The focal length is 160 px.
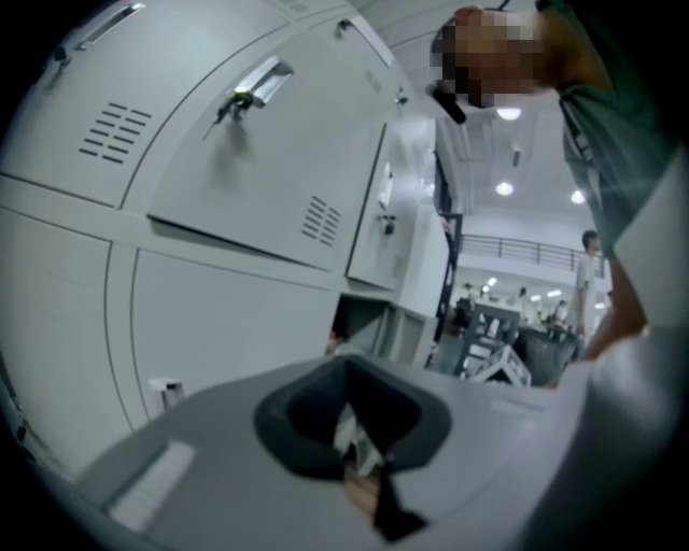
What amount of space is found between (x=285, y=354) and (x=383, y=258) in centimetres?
28.4

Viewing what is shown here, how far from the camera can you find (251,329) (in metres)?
0.186

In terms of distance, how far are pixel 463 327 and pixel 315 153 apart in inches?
193.12

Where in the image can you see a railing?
(529,249)

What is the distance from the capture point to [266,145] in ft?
0.497

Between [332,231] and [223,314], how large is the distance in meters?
0.196

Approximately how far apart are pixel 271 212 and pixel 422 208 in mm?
533

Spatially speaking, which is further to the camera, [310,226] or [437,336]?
[437,336]

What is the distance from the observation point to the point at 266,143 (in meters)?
0.151

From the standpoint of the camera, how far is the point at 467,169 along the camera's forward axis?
3.678m

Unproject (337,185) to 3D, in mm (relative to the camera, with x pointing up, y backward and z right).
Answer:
(151, -249, -15)

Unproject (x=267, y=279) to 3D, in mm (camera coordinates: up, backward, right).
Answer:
(-4, -195, -100)

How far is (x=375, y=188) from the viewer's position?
12.14 inches

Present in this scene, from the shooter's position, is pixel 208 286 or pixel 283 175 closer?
pixel 208 286

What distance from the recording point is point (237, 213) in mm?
149

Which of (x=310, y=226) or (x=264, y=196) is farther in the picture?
(x=310, y=226)

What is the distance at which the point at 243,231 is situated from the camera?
15.9 centimetres

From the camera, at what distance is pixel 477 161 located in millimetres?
3338
